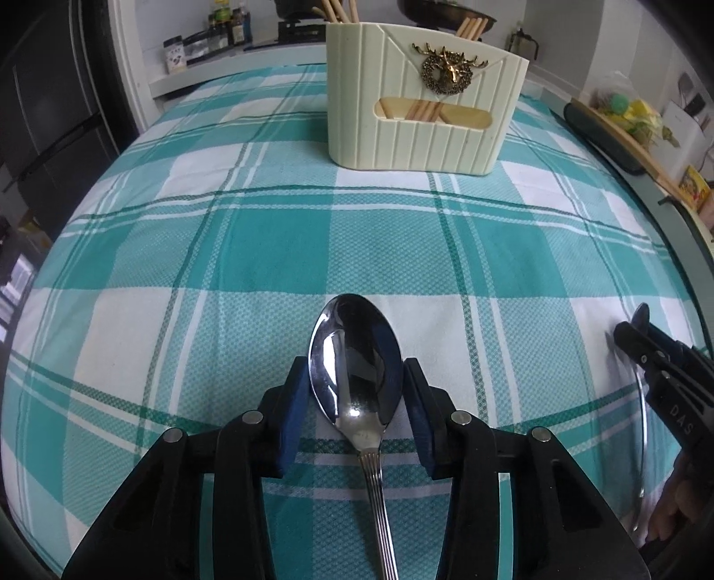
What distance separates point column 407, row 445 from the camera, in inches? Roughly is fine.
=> 4 in
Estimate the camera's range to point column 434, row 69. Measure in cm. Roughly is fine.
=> 13 cm
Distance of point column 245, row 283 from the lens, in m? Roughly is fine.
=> 0.15 m
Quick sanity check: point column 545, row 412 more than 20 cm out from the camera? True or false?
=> false
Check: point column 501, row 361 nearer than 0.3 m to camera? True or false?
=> true
